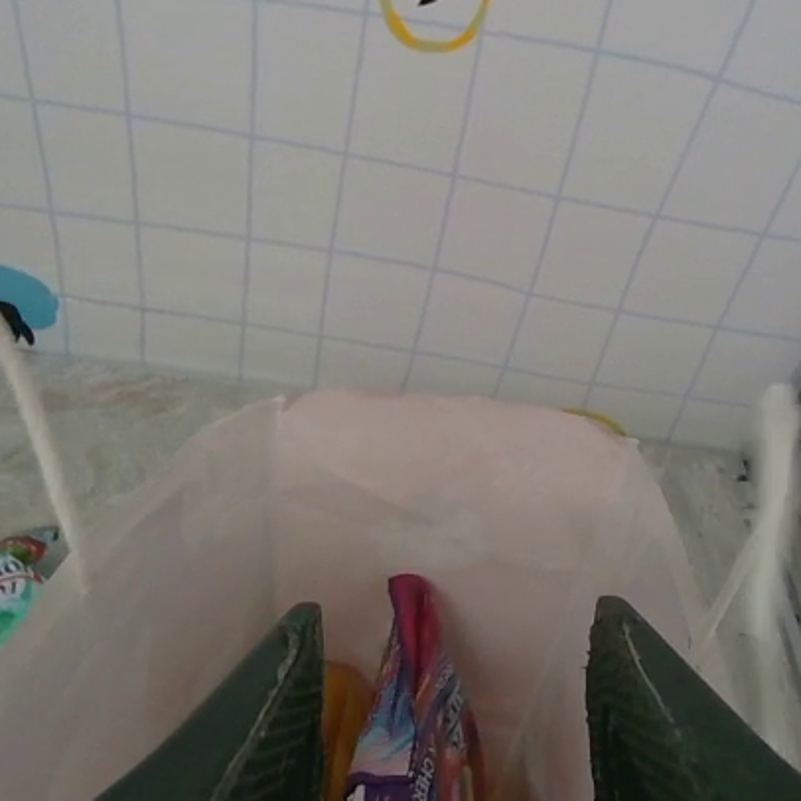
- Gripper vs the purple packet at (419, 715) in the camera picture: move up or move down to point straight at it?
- down
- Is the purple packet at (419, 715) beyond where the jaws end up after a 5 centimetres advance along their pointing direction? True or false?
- true
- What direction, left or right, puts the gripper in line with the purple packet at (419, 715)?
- left
